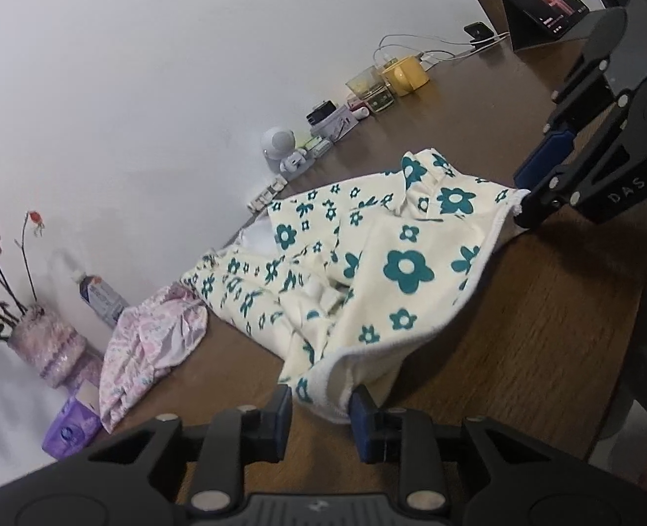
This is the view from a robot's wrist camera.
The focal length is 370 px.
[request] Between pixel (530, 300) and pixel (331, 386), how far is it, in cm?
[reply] 11.8 cm
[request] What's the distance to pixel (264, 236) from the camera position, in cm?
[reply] 50.6 cm
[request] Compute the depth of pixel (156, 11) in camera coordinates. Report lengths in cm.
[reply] 70.3 cm
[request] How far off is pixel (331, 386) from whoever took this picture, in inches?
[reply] 5.9 in
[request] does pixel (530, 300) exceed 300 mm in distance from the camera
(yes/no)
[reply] No
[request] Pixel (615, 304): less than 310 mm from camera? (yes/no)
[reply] Yes
